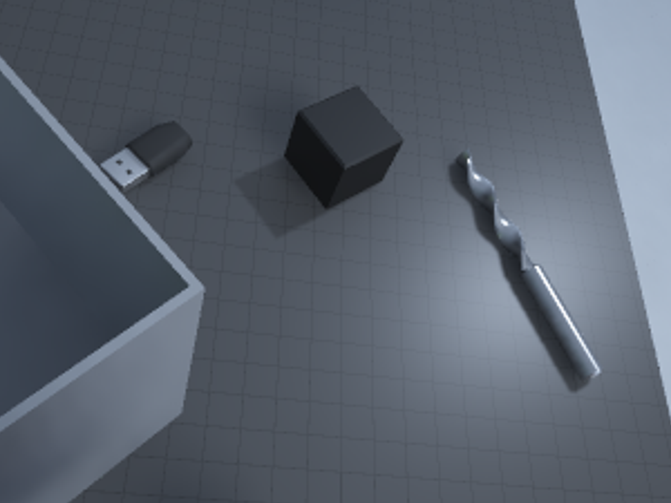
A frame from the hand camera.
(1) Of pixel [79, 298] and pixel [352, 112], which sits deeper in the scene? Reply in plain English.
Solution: Looks like pixel [352, 112].
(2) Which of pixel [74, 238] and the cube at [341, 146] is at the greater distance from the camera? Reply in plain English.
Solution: The cube at [341, 146] is further away.
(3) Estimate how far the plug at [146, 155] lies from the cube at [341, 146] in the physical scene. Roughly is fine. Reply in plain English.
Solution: About 7 cm, straight-line.
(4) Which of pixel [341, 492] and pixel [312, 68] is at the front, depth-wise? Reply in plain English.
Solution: Pixel [341, 492] is closer to the camera.
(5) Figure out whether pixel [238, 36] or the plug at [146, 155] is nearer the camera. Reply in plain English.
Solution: The plug at [146, 155].
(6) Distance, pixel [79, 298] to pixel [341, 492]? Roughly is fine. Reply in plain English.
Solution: approx 10 cm
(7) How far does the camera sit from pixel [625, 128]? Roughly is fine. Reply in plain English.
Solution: Close to 166 cm.
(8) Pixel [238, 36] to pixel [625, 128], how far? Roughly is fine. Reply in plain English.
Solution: roughly 156 cm
